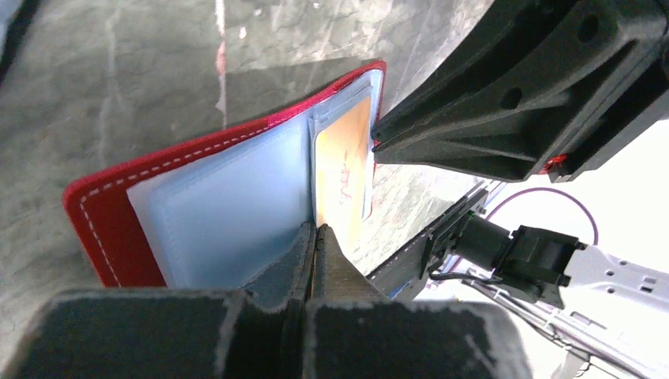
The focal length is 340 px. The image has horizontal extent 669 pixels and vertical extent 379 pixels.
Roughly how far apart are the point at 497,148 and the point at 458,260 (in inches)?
14.85

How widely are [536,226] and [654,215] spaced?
0.179 meters

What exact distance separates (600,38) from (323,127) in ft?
0.298

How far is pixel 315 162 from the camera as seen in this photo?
13.0 cm

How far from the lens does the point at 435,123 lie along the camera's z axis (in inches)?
6.24

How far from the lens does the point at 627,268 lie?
0.347m

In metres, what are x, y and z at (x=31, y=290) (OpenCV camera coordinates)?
(-0.088, 0.029, 0.098)

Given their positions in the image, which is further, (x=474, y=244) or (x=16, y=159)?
(x=474, y=244)

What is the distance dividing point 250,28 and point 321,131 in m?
0.043

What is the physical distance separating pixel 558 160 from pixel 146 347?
0.599ft

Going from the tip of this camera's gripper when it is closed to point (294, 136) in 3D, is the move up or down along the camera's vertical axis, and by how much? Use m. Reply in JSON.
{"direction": "up", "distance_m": 0.038}

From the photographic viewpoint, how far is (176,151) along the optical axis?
11.0 cm

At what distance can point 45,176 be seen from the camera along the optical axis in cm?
8.9

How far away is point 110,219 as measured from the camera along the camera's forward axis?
0.323 feet

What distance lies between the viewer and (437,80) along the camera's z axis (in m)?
0.163

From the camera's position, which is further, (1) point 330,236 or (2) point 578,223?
(2) point 578,223

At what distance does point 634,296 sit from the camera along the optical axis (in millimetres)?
329

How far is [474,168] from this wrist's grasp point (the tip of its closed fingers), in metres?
0.092

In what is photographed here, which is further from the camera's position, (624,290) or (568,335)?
(568,335)

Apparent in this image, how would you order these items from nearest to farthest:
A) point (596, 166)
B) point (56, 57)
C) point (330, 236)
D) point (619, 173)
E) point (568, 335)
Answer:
point (56, 57)
point (330, 236)
point (596, 166)
point (619, 173)
point (568, 335)

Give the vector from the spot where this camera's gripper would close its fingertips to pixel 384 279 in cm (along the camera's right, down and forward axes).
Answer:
(5.8, 7.1, 19.5)

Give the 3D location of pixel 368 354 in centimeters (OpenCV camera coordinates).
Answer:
(0.3, 1.5, 3.0)

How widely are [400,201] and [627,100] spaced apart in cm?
17.9

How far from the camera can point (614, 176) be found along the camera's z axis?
1.905ft

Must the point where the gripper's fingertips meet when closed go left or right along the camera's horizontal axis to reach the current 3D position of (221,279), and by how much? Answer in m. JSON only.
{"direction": "left", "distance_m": 0.033}

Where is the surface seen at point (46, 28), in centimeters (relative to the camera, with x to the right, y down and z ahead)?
(-6.6, -3.7, 7.8)

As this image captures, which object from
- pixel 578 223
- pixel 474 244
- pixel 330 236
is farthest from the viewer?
pixel 578 223
